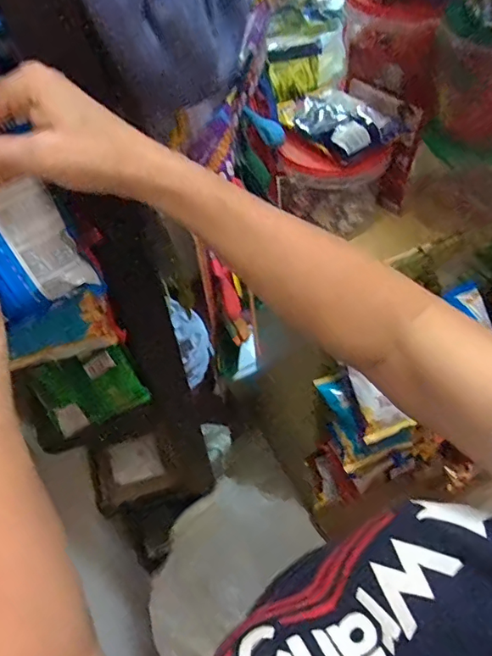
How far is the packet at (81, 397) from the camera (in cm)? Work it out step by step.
Opposite edges: (43, 406), (132, 365)
True size ≈ 11.2 cm
Apparent size = √((132 − 43)² + (406 − 365)²) = 98 px
Focal length ≈ 480 px
Depth = focal length × true size / apparent size = 480 × 11.2 / 98 = 54.9 cm
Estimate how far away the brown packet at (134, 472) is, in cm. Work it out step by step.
Opposite edges: (92, 485), (177, 460)
True size ≈ 16.9 cm
Apparent size = √((177 − 92)² + (485 − 460)²) = 89 px
Depth = focal length × true size / apparent size = 480 × 16.9 / 89 = 91.1 cm
